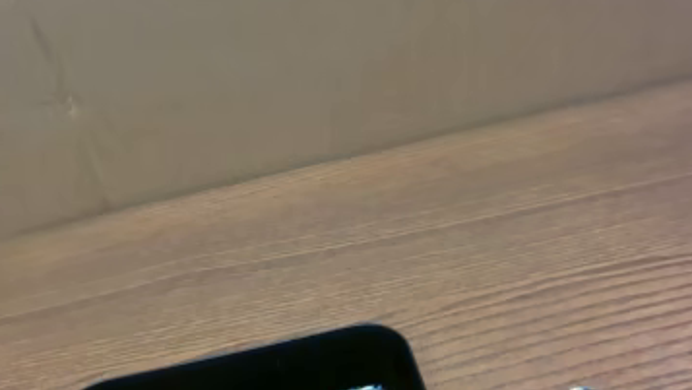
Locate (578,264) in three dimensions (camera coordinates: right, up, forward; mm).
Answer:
(145, -44, 424)

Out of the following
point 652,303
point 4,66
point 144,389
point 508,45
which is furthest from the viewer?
point 508,45

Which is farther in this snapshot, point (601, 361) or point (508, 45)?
point (508, 45)

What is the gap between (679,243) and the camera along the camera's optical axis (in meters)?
0.426

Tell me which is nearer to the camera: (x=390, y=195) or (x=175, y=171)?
(x=390, y=195)

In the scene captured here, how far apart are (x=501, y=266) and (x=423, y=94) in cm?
23.4

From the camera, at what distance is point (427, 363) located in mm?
365

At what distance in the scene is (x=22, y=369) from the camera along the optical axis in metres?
0.411

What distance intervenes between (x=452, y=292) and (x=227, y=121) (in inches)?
11.26

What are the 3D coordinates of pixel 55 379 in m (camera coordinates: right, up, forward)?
(-0.194, -0.124, 0.398)

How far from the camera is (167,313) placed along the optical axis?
0.447 m

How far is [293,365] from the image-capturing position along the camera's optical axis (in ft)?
1.097

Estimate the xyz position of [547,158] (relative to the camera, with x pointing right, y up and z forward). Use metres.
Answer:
(0.168, 0.031, 0.562)

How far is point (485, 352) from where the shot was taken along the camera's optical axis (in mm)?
366

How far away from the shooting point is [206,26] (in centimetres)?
55.1

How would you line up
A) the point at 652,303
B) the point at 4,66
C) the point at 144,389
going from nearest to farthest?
the point at 144,389 < the point at 652,303 < the point at 4,66

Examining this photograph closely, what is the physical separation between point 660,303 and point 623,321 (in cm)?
2.5

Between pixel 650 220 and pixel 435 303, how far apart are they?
16.2 cm

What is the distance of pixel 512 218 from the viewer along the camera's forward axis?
1.595ft

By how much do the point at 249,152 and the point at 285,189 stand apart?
56 millimetres

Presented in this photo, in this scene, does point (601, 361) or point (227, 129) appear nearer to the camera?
point (601, 361)

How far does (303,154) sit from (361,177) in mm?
71

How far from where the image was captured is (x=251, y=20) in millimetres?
555
